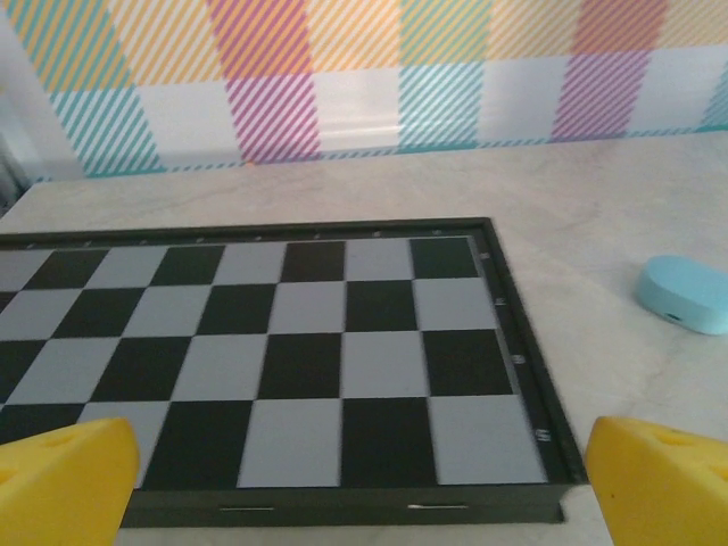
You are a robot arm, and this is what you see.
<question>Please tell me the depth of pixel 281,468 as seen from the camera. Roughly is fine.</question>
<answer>180 mm.</answer>
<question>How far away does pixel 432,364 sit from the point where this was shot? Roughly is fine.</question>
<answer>215 mm.</answer>
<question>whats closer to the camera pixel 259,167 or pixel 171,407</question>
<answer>Pixel 171,407.</answer>
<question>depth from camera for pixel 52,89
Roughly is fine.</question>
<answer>435 mm.</answer>
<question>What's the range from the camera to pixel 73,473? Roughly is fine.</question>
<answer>75 mm.</answer>
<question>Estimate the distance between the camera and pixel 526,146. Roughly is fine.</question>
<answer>475 mm.</answer>
